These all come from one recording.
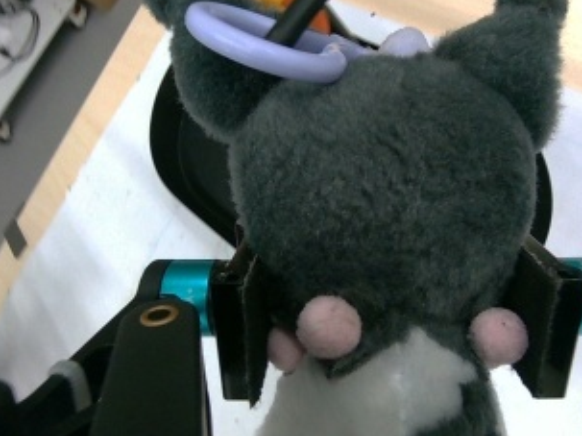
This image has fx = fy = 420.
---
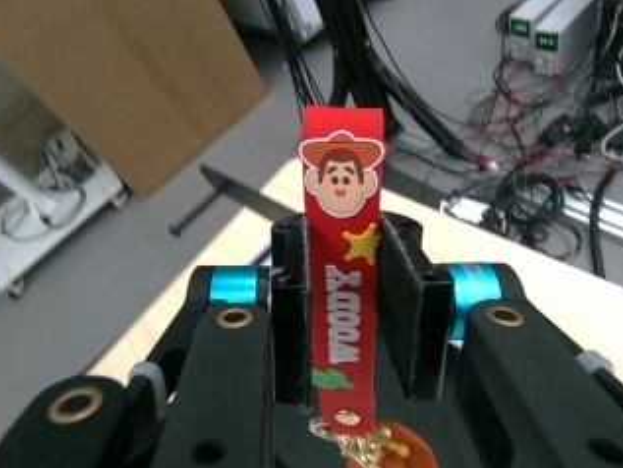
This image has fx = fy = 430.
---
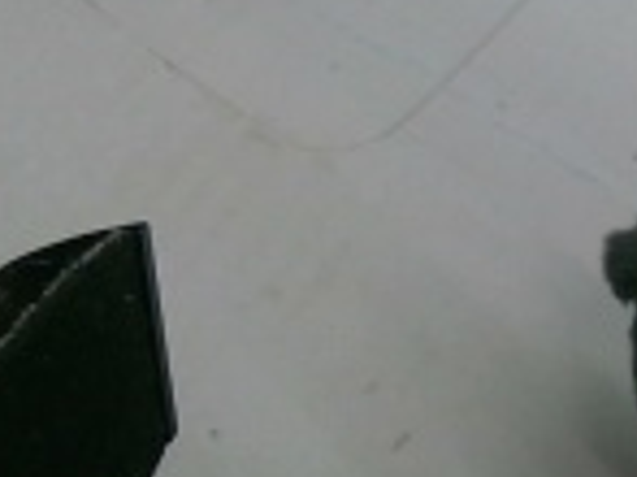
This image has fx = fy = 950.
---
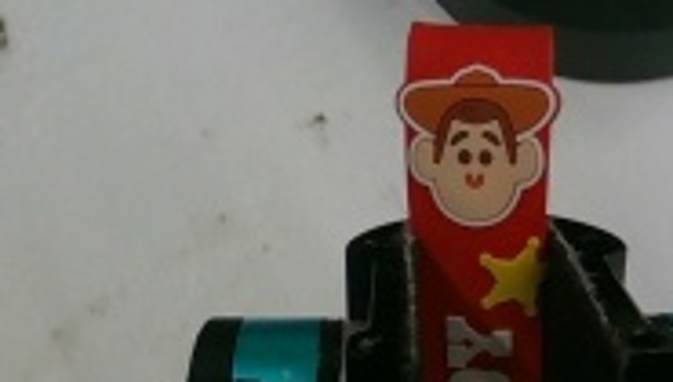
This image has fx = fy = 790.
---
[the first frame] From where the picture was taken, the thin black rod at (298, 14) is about 6cm away.
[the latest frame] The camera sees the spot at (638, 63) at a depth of 26cm.
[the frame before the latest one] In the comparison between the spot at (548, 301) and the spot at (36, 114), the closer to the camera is the spot at (548, 301).
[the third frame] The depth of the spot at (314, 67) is 26cm.
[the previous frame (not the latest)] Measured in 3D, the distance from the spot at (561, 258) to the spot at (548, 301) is 1cm.
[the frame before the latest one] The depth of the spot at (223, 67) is 27cm.
